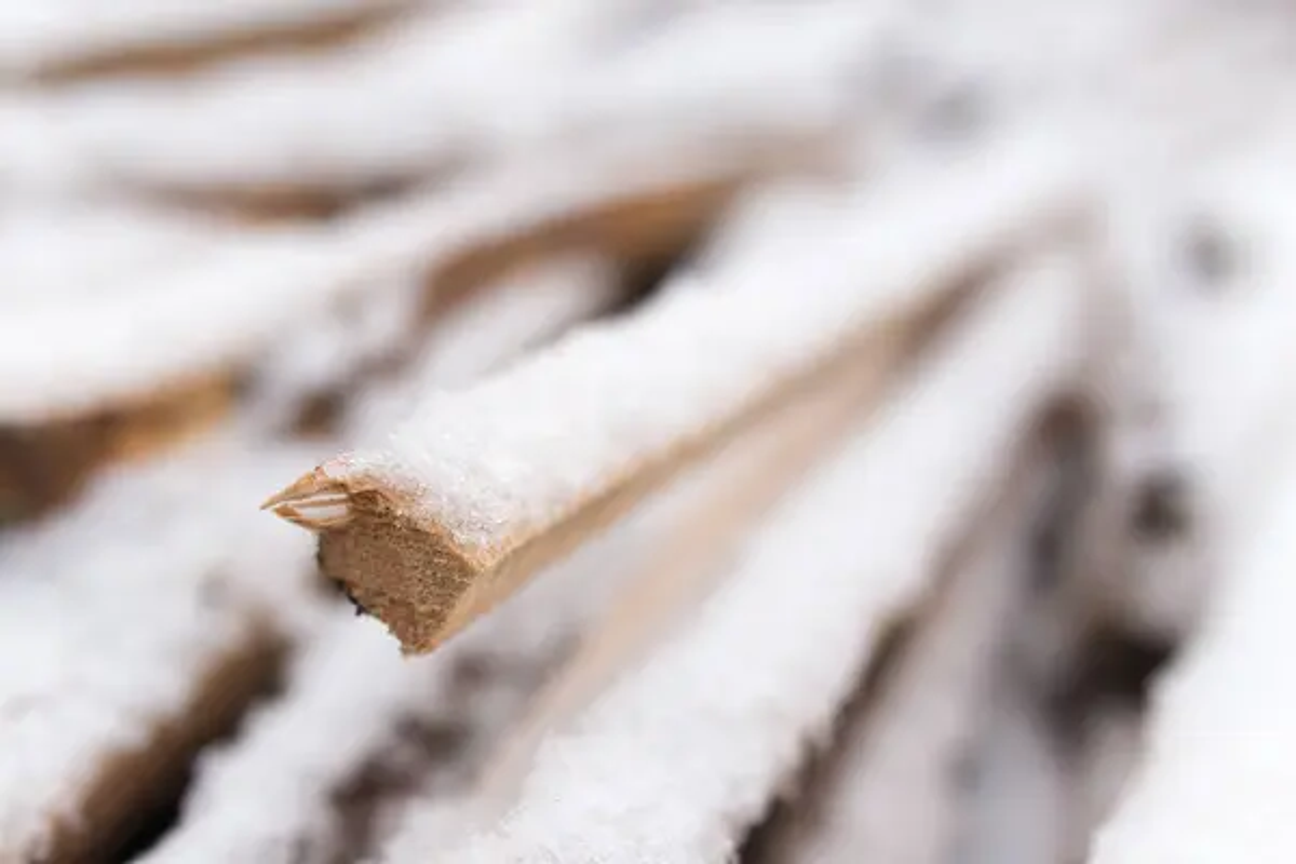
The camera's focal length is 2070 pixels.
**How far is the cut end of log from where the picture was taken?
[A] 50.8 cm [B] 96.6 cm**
[A] 50.8 cm

